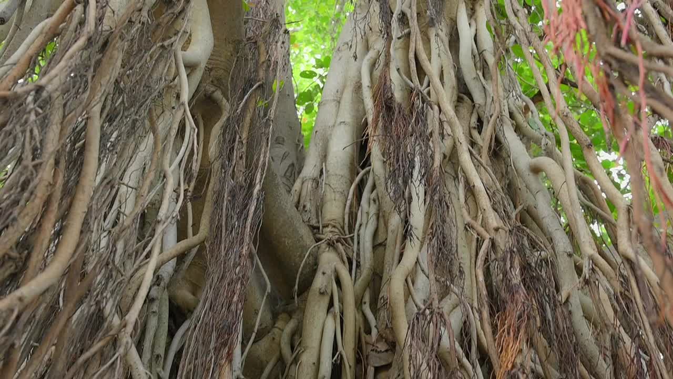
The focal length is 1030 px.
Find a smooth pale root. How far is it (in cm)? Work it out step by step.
Position in the image: (324, 124)
Endpoints: (304, 219), (353, 17)
Size in the image = √((353 - 304)² + (219 - 17)²) = 208 px
Actual size ≈ 95.0 cm
Depth = focal length · actual size / size in the image = 1030 · 95.0 / 208 = 470.4 cm
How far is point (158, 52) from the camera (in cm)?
352.8
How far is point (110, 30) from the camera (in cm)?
321.4
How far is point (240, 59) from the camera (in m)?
4.08
